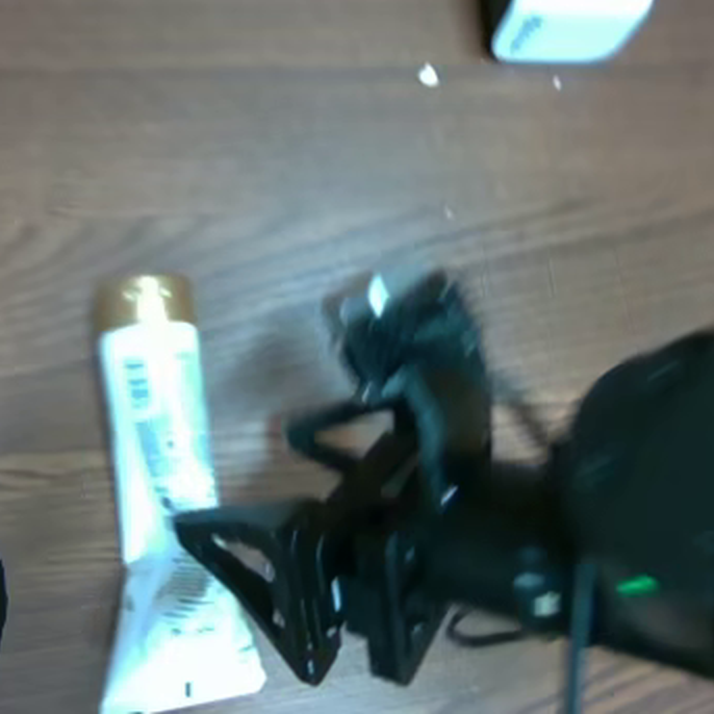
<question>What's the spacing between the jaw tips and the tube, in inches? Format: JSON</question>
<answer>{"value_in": 10}</answer>
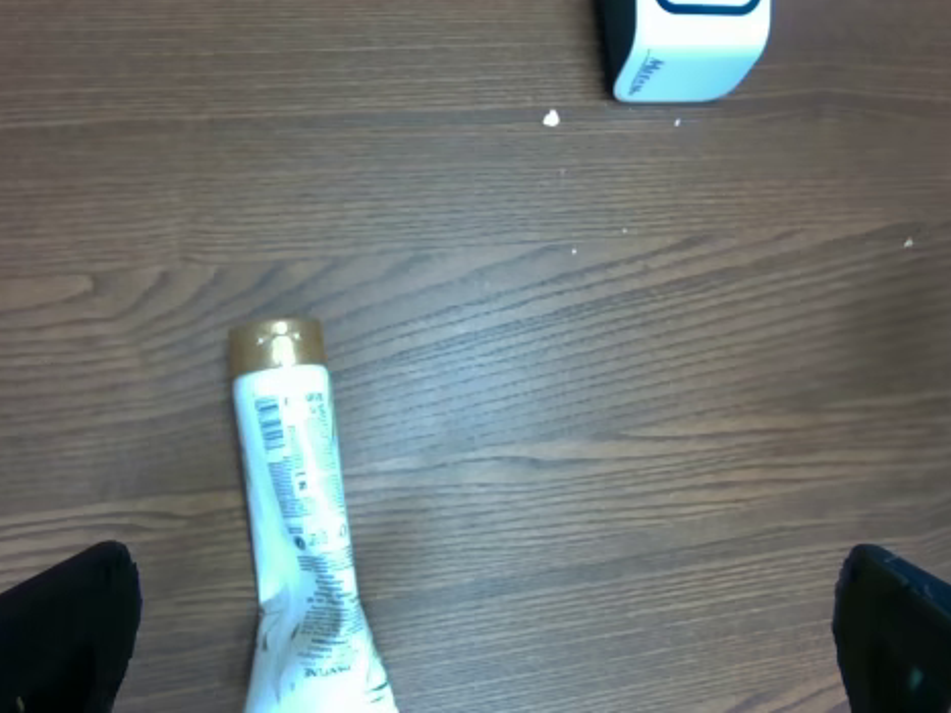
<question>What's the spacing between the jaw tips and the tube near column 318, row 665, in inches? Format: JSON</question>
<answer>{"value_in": 10}</answer>
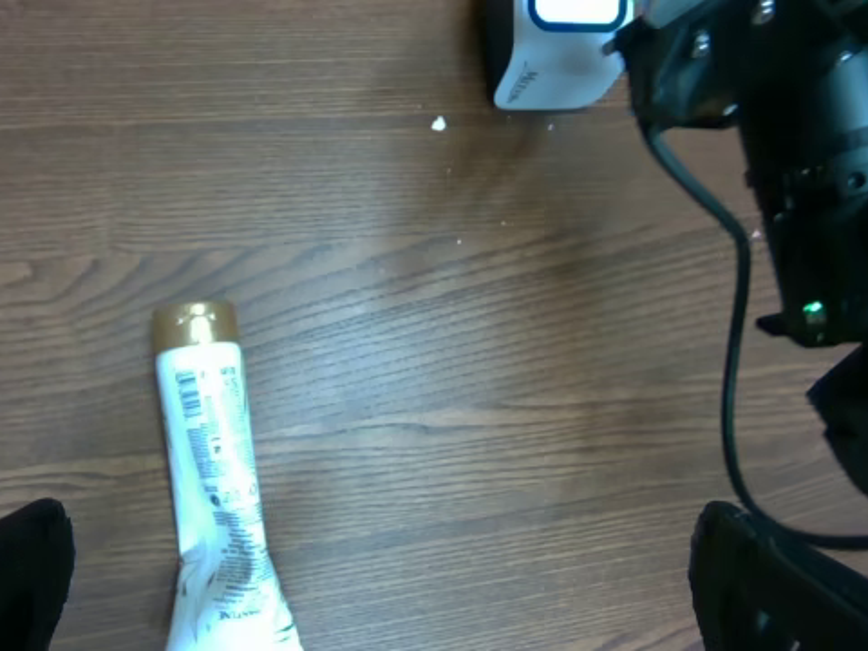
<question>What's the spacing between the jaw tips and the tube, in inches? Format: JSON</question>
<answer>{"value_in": 10}</answer>
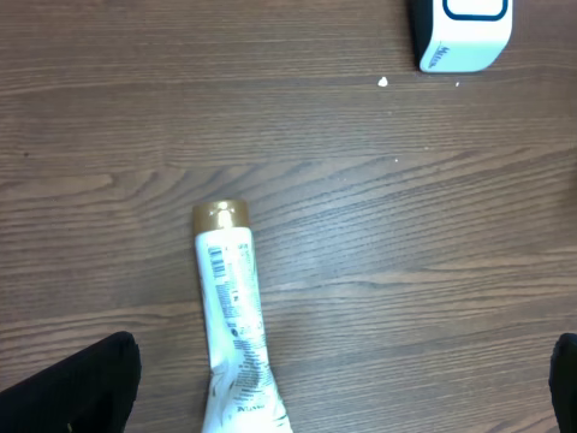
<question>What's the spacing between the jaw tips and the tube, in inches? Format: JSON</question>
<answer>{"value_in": 10}</answer>
